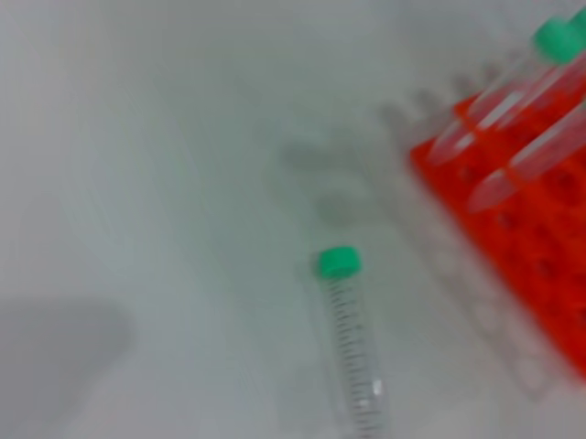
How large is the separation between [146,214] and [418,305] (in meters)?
0.156

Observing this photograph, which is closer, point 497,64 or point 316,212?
point 316,212

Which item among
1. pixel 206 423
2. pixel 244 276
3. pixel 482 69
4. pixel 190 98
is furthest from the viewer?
pixel 482 69

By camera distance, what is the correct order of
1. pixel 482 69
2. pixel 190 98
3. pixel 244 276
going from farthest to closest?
1. pixel 482 69
2. pixel 190 98
3. pixel 244 276

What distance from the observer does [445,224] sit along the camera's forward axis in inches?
13.70

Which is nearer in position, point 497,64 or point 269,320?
point 269,320

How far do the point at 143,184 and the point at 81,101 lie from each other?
5.6cm

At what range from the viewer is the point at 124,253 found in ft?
0.863

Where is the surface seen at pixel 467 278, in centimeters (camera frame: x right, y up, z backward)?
(10.8, -3.4, -33.5)

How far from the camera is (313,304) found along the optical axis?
28.8 cm

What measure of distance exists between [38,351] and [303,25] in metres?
0.268

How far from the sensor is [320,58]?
376 millimetres

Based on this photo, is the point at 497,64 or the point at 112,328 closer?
the point at 112,328

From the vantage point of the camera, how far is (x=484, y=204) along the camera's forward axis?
1.084 feet

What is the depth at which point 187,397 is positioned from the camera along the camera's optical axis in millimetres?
246

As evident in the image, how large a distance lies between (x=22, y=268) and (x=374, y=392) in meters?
0.175

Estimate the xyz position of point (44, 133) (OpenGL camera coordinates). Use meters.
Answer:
(-0.119, 0.043, -0.276)

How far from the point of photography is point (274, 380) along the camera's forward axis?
0.263 m

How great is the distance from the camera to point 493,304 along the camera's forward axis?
0.335 m

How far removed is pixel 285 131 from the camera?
33.5 centimetres

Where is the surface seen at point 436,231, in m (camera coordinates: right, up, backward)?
(0.092, -0.006, -0.342)

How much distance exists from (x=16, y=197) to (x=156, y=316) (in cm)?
8.4
